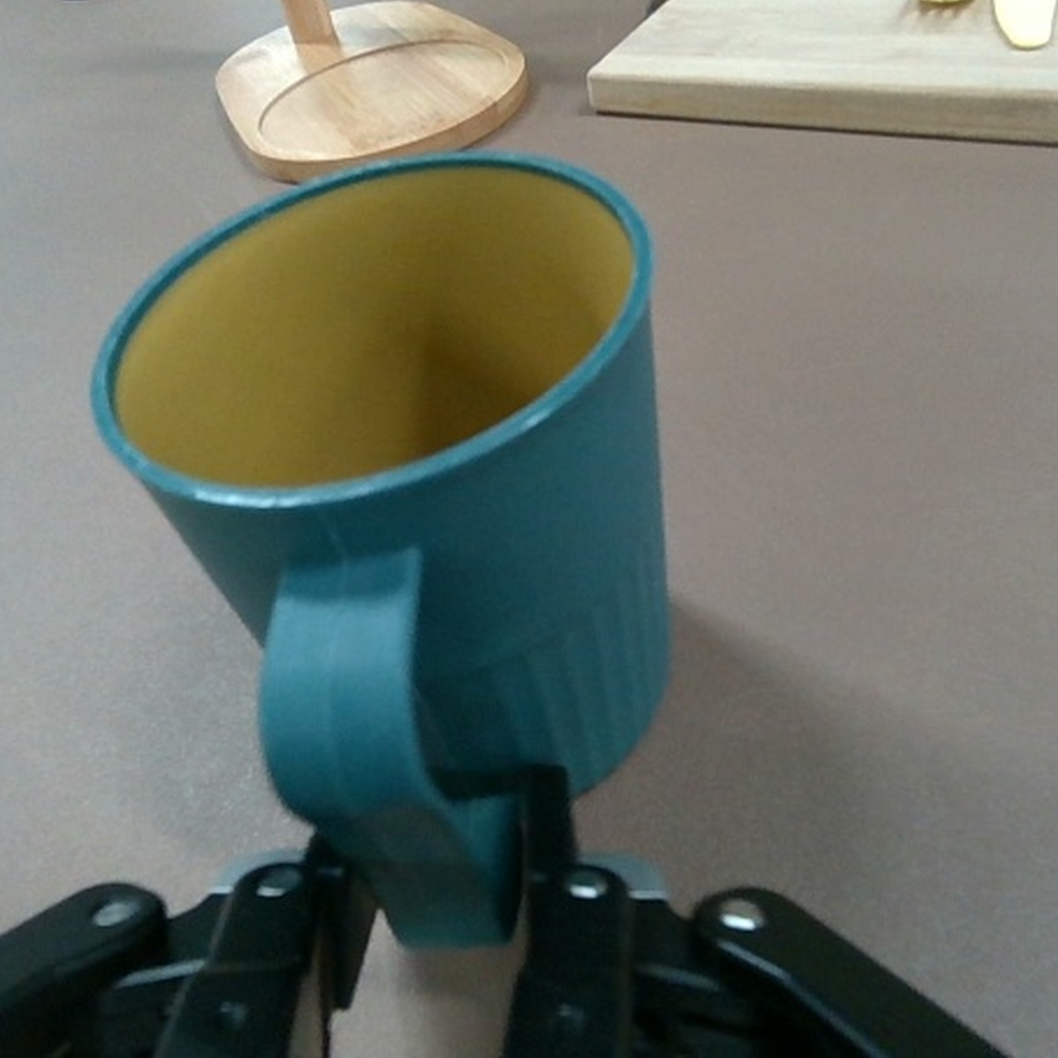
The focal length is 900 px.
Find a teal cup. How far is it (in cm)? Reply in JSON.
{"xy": [377, 395], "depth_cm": 17.7}
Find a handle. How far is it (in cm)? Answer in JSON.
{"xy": [435, 854], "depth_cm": 11.2}
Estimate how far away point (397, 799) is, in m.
0.098
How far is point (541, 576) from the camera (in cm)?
11.8
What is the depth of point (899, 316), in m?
0.255
